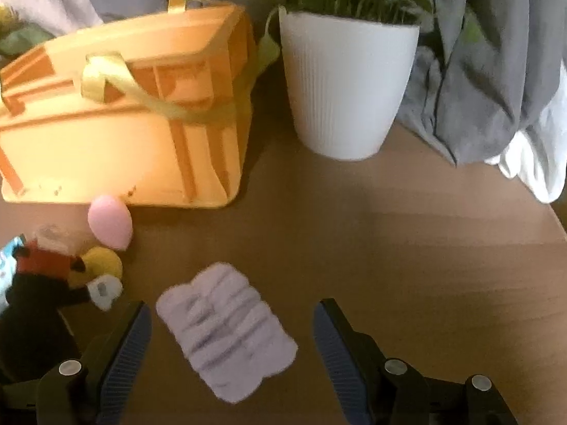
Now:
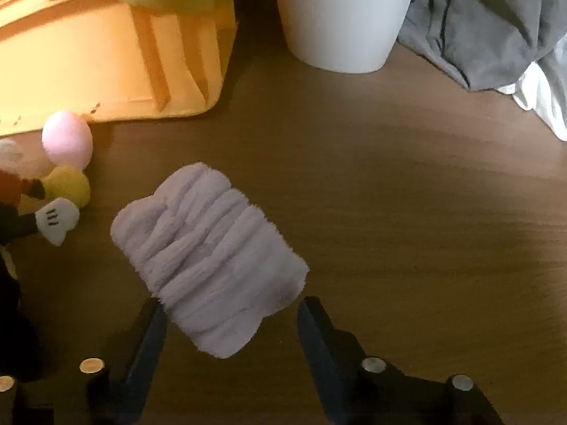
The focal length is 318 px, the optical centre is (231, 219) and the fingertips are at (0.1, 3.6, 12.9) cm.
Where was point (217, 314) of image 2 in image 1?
[232, 374]
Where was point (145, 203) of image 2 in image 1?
[184, 290]
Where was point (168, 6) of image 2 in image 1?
[199, 120]
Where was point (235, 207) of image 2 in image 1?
[251, 301]
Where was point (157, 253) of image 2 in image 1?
[191, 327]
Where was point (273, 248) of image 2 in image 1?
[275, 333]
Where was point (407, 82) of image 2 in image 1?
[401, 163]
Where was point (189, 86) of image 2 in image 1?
[214, 182]
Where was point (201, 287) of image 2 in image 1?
[222, 355]
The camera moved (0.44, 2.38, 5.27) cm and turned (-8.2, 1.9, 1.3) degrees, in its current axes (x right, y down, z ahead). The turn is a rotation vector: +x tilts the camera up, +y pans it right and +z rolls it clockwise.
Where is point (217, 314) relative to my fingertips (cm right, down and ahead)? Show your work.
In image 1: (232, 374)
Lens distortion: too large to triangulate
Depth ~ 11.1 cm
Right of the camera = (x - centre x) * depth / focal length = (217 - 231) * 11.1 / 318 = -0.5 cm
Down from the camera = (y - centre y) * depth / focal length = (314 - 219) * 11.1 / 318 = 3.3 cm
Offset = (right, down, depth) - fingertips = (-0.5, 3.3, 11.1) - (0.1, 3.6, 12.9) = (-0.6, -0.3, -1.8) cm
Between the fingers? yes
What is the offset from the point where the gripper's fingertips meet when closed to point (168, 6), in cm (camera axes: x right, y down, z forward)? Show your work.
In image 1: (199, 120)
Lens distortion: too large to triangulate
Depth ~ 15.2 cm
Right of the camera ~ -3.7 cm
Down from the camera ~ -12.4 cm
Offset = (right, down, depth) - fingertips = (-3.7, -12.4, 15.2) - (0.1, 3.6, 12.9) = (-3.8, -16.0, 2.3) cm
Between the fingers? no
